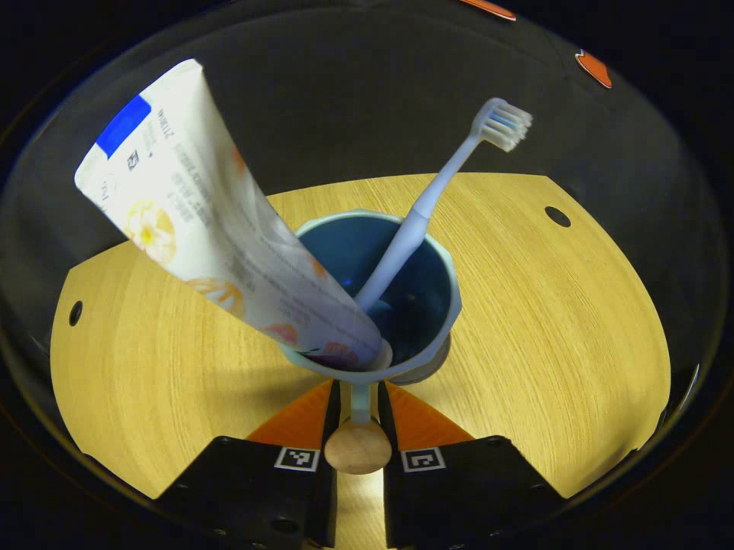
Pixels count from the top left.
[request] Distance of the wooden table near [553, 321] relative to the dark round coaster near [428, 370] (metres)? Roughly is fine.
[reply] 0.19 meters
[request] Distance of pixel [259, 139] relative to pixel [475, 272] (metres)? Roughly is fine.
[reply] 0.33 meters
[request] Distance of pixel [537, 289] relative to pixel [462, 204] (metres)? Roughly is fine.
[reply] 0.19 meters
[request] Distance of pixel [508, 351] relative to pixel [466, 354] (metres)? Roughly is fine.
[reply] 0.05 meters
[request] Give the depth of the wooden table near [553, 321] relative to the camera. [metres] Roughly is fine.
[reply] 0.25 meters
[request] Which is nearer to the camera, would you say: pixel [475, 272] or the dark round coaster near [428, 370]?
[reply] The dark round coaster near [428, 370]
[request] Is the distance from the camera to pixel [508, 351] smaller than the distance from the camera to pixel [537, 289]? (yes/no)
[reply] Yes
